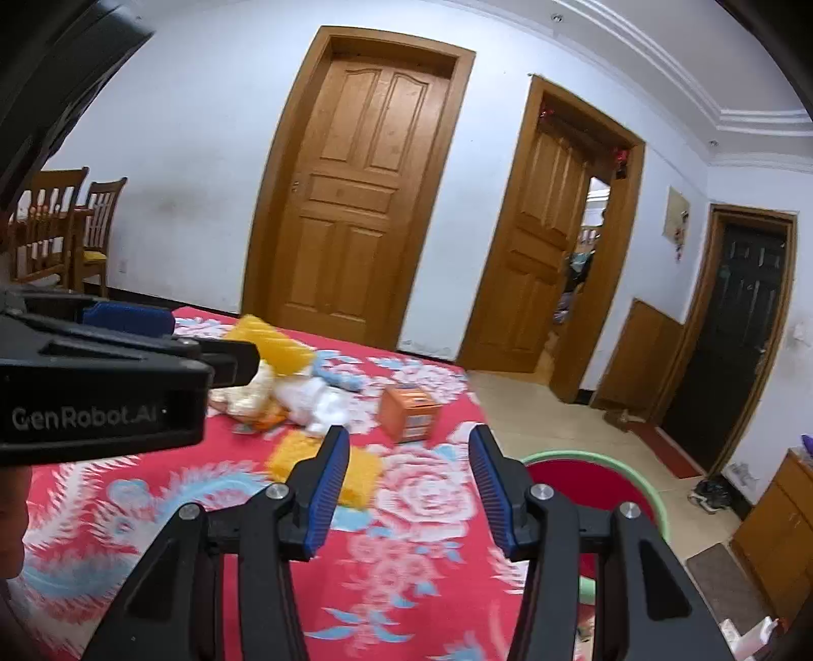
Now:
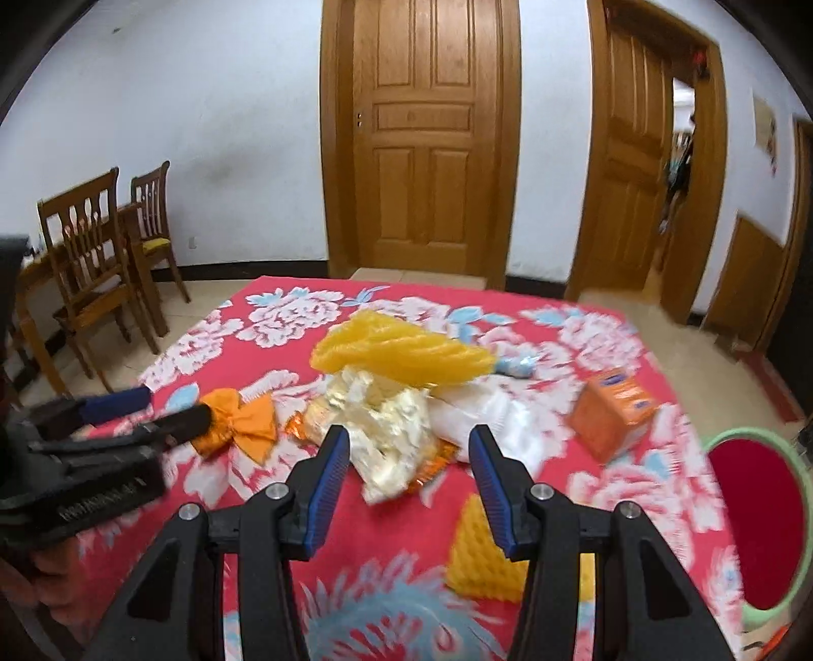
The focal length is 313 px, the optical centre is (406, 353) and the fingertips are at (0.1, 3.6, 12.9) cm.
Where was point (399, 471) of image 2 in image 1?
[248, 401]
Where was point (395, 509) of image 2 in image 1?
[249, 439]
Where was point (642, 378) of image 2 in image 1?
[454, 405]
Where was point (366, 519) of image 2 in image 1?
[230, 441]
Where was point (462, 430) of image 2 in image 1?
[293, 400]
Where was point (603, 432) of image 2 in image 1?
[394, 419]
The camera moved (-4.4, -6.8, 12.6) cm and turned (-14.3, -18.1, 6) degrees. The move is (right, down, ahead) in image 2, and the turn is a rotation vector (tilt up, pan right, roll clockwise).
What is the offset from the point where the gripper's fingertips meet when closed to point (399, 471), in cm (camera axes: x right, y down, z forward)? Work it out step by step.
Match in image 1: (248, 401)
Lens distortion: significant, but it mostly cancels in the depth
Without the rotation = (248, 401) rotated by (14.3, 18.1, -6) degrees = (361, 331)
Parallax in y = 331 - 471 = -140 px
Pixels from centre = 331 - 353 = -22 px
Depth = (focal length × move down - pixels from centre × move ahead) / parallax = (313 × (-6.8) - (-22) × 12.6) / (-140) = (-2128.4 - (-277.2)) / (-140) = -1851.2 / (-140) = 13.2 cm
Right of the camera ≈ -0.3 cm
Down from the camera ≈ 5.2 cm
From the fingertips = (right, down, depth) - fingertips = (-0.3, 5.2, 13.2) - (0.1, 3.6, 12.9) = (-0.4, 1.6, 0.3) cm
Between the fingers? maybe
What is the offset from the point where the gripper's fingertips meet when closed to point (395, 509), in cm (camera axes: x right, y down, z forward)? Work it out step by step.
Match in image 1: (249, 439)
Lens distortion: significant, but it mostly cancels in the depth
Without the rotation = (249, 439) rotated by (14.3, 18.1, -6) degrees = (367, 363)
Parallax in y = 363 - 509 = -146 px
Pixels from centre = 363 - 353 = 10 px
Depth = (focal length × move down - pixels from centre × move ahead) / parallax = (313 × (-6.8) - 10 × 12.6) / (-146) = (-2128.4 - 126) / (-146) = -2254.4 / (-146) = 15.4 cm
Right of the camera ≈ -0.6 cm
Down from the camera ≈ 8.4 cm
From the fingertips = (right, down, depth) - fingertips = (-0.6, 8.4, 15.4) - (0.1, 3.6, 12.9) = (-0.7, 4.8, 2.5) cm
Between the fingers? no
